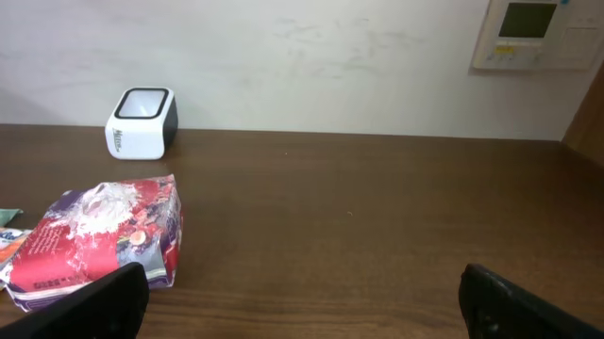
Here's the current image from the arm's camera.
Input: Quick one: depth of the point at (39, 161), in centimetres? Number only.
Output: 48.8
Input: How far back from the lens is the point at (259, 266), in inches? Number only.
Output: 12.4
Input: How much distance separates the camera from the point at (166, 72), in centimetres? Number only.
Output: 57.3
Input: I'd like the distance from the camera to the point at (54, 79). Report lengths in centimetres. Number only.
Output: 57.6
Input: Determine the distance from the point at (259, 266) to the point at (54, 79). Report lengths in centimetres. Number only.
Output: 56.7
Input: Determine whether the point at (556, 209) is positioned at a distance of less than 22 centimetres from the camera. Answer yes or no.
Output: no
